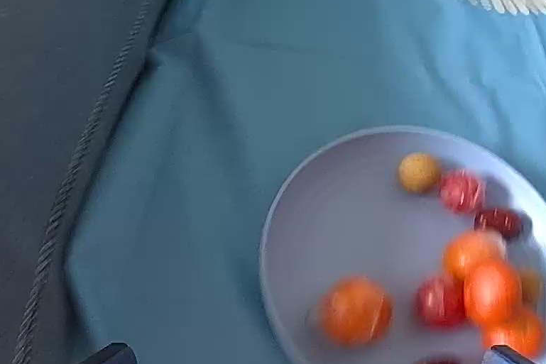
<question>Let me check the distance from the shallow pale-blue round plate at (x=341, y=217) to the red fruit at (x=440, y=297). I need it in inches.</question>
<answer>My estimate is 3.2 in.</answer>
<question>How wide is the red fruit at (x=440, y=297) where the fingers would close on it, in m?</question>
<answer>I'd say 0.027 m.</answer>
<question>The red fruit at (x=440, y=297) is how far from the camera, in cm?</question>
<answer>It's 29.3 cm away.</answer>
